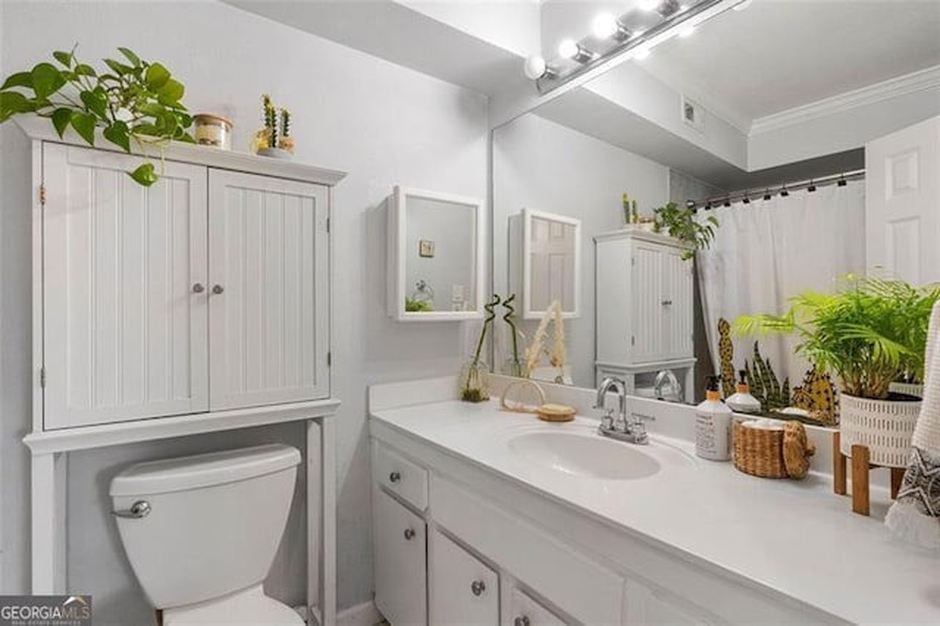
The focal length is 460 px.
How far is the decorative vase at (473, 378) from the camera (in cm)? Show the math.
Opposite edges: (473, 360), (473, 402)
True span ≈ 18.1 cm
Span in pixels = 402 − 360 = 42 px
Distance = focal length × true span / span in pixels = 460 × 18.1 / 42 = 198.2 cm
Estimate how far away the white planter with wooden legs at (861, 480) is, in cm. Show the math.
Opposite edges: (835, 432), (868, 515)
True span ≈ 16.9 cm
Span in pixels = √((868 − 835)² + (515 − 432)²) = 89 px
Distance = focal length × true span / span in pixels = 460 × 16.9 / 89 = 87.3 cm
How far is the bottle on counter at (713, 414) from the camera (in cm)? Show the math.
Opposite edges: (714, 377), (709, 460)
True span ≈ 21.5 cm
Span in pixels = √((714 − 709)² + (460 − 377)²) = 83 px
Distance = focal length × true span / span in pixels = 460 × 21.5 / 83 = 119.2 cm
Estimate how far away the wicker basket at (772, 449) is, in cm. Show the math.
Opposite edges: (731, 449), (813, 449)
True span ≈ 18.7 cm
Span in pixels = 813 − 731 = 82 px
Distance = focal length × true span / span in pixels = 460 × 18.7 / 82 = 104.9 cm
